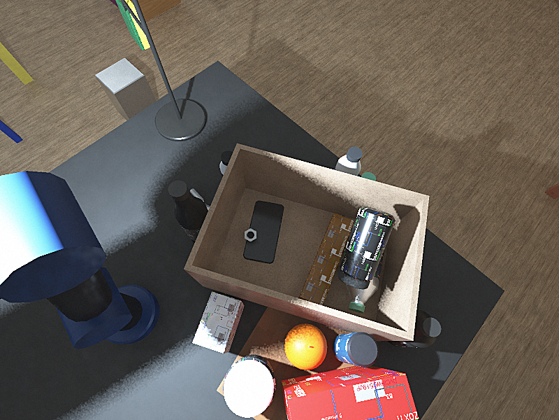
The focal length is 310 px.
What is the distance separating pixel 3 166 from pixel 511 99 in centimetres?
296.3

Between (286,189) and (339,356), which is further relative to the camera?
(286,189)

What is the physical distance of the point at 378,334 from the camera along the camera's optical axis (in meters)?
0.54

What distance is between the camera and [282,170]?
0.63 m

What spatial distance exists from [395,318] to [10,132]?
2.02 m

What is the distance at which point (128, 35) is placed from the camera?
203.5 centimetres

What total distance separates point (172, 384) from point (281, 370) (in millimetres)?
210

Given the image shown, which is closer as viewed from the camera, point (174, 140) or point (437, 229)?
point (174, 140)

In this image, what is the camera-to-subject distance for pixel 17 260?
0.811 feet

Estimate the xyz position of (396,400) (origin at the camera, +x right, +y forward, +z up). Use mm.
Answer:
(157, 415, -255)

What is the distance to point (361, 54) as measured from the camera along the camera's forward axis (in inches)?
80.73

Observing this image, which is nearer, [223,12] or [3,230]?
[3,230]

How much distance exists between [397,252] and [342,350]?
226 mm

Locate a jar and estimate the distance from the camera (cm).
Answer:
(249,386), 46.7 cm

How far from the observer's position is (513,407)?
1.28 m

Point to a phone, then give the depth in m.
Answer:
(265, 232), 0.705 m

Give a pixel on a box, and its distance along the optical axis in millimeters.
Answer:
(350, 395), 415 millimeters

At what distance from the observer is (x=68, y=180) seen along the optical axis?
75.1cm

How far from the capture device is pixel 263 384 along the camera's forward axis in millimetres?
469

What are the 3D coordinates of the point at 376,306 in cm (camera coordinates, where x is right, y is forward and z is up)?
(20.6, 65.8, -20.6)
